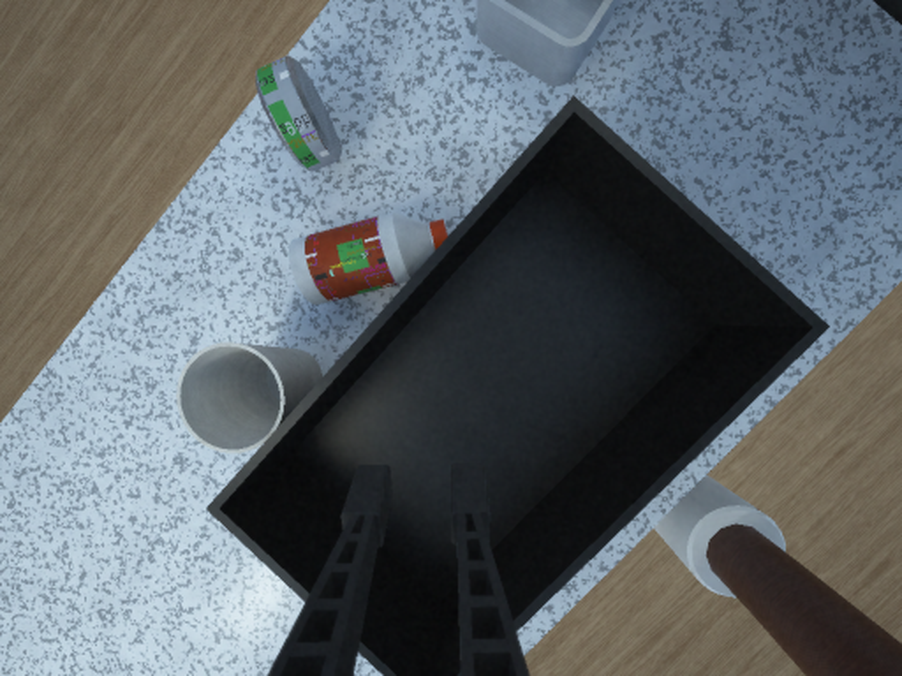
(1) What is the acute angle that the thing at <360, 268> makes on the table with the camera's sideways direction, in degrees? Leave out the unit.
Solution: 14
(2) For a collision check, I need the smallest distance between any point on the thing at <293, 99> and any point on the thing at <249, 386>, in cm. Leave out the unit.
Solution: 16
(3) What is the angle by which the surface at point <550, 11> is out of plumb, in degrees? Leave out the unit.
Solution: 90
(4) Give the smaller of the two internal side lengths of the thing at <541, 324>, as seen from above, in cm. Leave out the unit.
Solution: 22
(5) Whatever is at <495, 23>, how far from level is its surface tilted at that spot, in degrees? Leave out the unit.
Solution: 90
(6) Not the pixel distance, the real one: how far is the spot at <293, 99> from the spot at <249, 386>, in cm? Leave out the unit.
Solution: 26
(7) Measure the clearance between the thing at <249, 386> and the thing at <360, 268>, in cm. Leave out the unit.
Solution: 5
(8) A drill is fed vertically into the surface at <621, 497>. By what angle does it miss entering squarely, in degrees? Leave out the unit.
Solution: 90
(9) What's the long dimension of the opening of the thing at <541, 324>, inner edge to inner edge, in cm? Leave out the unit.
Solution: 39
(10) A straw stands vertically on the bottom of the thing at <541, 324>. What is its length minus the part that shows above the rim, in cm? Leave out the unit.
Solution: 10
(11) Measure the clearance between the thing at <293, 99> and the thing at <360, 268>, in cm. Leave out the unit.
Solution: 6
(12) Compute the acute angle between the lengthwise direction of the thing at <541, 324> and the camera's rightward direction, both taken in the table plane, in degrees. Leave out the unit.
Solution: 48
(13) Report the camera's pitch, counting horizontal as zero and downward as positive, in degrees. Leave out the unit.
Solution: 85
